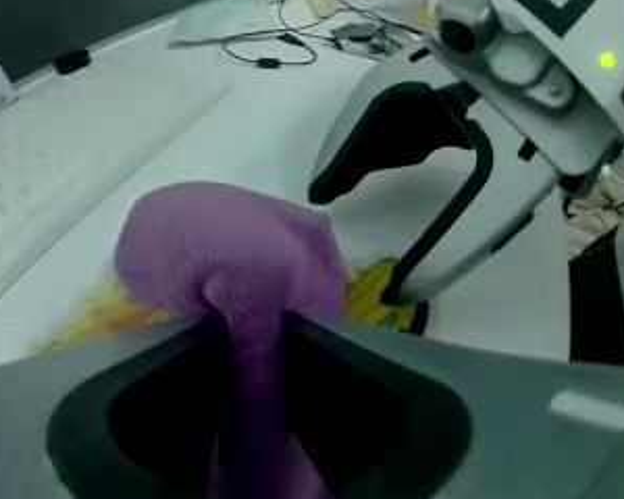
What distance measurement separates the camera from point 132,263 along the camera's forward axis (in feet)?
0.361

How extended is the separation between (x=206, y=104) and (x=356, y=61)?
0.212 metres

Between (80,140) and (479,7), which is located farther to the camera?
(80,140)

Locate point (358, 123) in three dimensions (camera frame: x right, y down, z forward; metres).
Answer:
(0.029, -0.070, 0.171)

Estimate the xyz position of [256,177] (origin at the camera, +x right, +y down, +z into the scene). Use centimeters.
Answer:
(-4.0, -5.2, 22.4)

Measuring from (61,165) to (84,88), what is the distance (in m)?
0.101

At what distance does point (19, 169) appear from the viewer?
0.511 ft

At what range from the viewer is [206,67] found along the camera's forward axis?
0.316m

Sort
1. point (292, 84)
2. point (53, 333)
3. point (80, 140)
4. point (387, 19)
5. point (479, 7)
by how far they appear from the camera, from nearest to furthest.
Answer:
point (479, 7) < point (53, 333) < point (80, 140) < point (292, 84) < point (387, 19)

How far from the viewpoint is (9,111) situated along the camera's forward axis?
0.565ft

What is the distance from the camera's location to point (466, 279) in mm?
194

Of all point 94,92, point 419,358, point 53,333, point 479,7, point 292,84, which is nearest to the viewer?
point 419,358

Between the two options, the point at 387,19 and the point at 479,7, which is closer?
the point at 479,7

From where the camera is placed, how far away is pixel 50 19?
23.7 cm

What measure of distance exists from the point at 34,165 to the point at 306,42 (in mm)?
375

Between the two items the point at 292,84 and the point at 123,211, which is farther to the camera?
the point at 292,84

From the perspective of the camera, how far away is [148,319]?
0.156m

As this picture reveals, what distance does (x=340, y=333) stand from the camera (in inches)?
3.64

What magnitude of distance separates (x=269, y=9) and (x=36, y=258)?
53.2 centimetres

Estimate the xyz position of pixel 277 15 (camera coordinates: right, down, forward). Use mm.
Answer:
(-45, -390, 430)

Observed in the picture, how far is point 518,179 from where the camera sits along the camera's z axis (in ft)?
0.401

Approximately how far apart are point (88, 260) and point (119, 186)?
0.066 m

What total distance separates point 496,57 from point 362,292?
0.439ft
